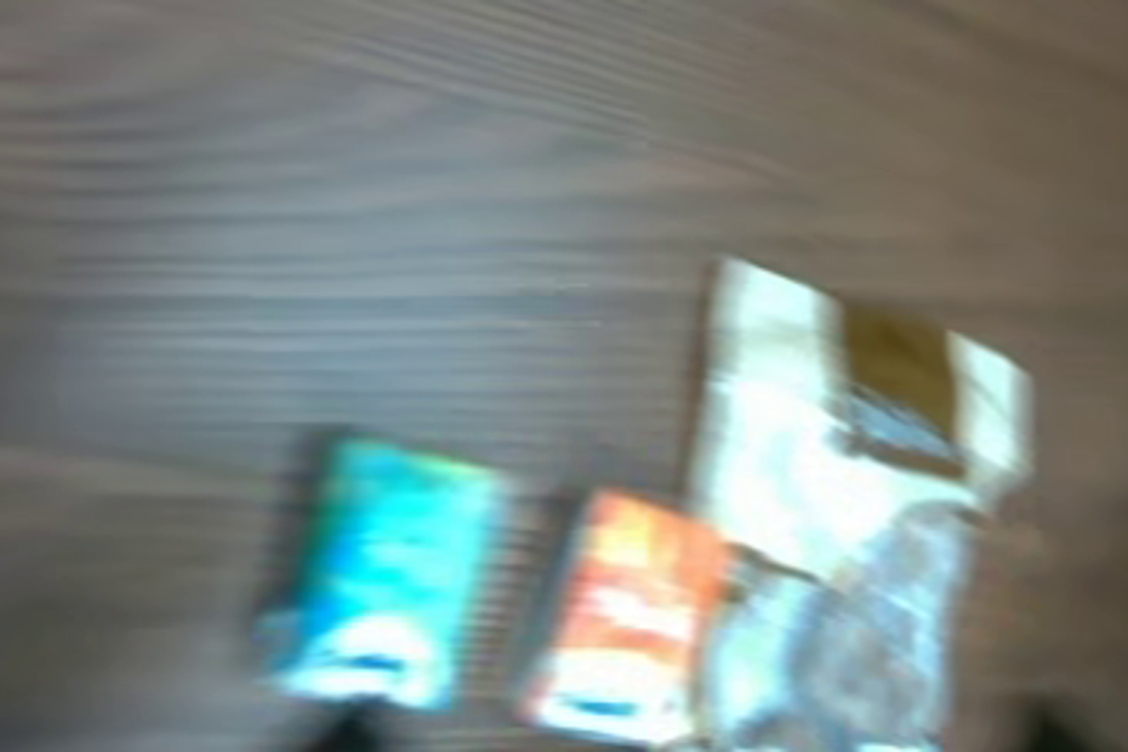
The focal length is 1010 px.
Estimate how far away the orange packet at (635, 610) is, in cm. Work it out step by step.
Real size ≈ 7.5 cm
Edge pixels: (599, 738), (665, 510)
Size in the image = √((665 - 599)² + (738 - 510)²) = 237 px
Depth = focal length · real size / size in the image = 1010 · 7.5 / 237 = 32.0 cm
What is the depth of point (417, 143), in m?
0.316
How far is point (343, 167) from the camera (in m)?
0.306
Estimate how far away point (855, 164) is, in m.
0.396
